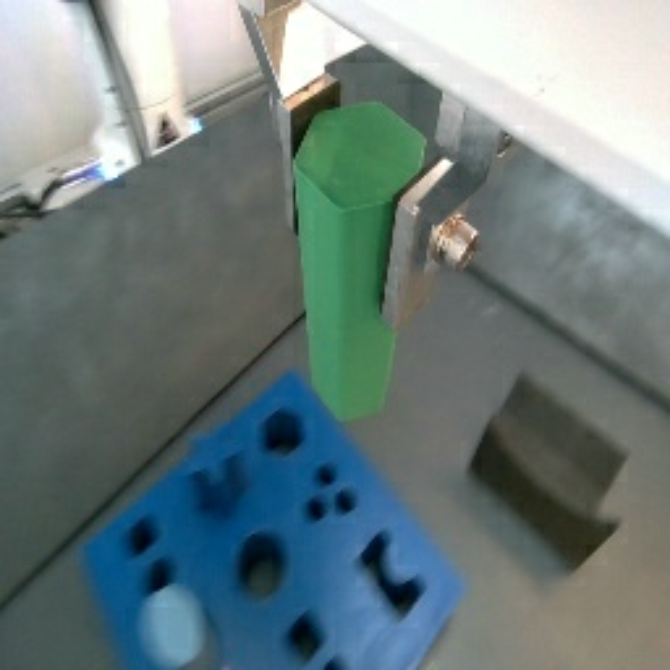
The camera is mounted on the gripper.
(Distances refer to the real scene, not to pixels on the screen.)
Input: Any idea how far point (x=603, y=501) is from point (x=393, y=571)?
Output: Looks like 25 centimetres.
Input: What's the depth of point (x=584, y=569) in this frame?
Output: 39 centimetres from the camera.
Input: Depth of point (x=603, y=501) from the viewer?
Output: I'd say 43 centimetres.
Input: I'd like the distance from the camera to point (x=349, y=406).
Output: 19 centimetres or so.
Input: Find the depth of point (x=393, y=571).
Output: About 34 centimetres from the camera.
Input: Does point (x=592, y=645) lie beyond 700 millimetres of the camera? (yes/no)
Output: no
